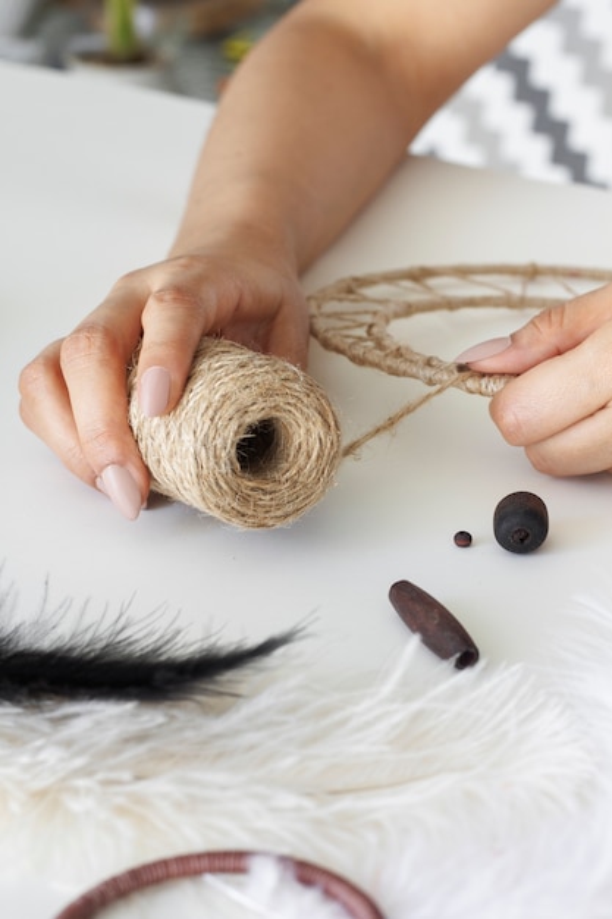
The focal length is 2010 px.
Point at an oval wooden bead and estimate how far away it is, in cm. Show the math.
Pixel: (433, 624)
Edges: (392, 585), (474, 662)
Apparent span = sqrt((474 - 392)**2 + (662 - 585)**2) = 112 px
Actual span ~ 3.4 cm
Distance from the camera = focal length * actual span / apparent span = 2010 * 3.4 / 112 = 61.0 cm
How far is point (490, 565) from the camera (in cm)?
63.7
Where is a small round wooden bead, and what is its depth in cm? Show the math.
Pixel: (521, 521)
Edges: (517, 552), (524, 492)
Apparent span = sqrt((524 - 517)**2 + (552 - 492)**2) = 60 px
Actual span ~ 1.9 cm
Distance from the camera = focal length * actual span / apparent span = 2010 * 1.9 / 60 = 63.6 cm
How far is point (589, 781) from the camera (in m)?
0.546
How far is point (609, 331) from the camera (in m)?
0.664
